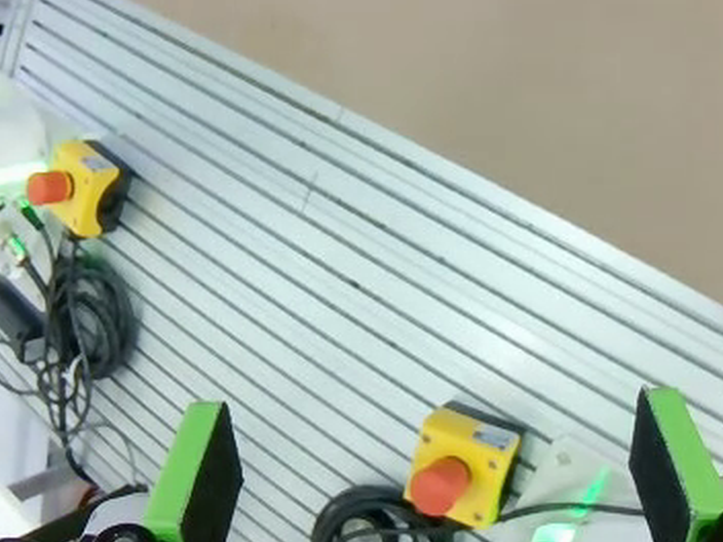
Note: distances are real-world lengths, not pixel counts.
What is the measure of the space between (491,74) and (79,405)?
2.268ft

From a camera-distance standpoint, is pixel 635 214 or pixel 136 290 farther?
pixel 136 290

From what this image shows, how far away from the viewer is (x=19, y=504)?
896 mm

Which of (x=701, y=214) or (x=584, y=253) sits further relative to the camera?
(x=584, y=253)

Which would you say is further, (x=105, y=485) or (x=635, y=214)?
(x=105, y=485)

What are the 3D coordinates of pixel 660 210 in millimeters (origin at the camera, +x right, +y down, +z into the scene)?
(165, -32, 389)

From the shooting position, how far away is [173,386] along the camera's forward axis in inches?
31.64

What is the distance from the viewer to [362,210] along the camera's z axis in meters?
0.643

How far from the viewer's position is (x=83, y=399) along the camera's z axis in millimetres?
879

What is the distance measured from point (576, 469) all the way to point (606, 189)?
274 millimetres

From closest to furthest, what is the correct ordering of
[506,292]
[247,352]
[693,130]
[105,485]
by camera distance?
[693,130], [506,292], [247,352], [105,485]

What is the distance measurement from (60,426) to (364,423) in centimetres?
42.4

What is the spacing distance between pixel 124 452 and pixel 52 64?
0.475 metres

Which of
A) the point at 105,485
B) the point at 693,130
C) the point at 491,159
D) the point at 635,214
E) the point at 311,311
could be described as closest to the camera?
the point at 693,130

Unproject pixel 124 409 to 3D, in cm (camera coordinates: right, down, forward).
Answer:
(-28.3, 16.8, 85.4)

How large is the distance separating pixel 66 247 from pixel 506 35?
1.987 ft

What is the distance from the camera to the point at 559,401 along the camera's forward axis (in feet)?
1.908

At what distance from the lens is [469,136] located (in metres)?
0.438

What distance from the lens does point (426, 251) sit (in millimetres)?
619

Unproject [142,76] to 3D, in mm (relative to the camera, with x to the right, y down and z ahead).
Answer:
(-235, -201, 751)

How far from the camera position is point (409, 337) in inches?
25.26

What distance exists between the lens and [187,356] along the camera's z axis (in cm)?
78.3

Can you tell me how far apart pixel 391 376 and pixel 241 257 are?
0.188 m
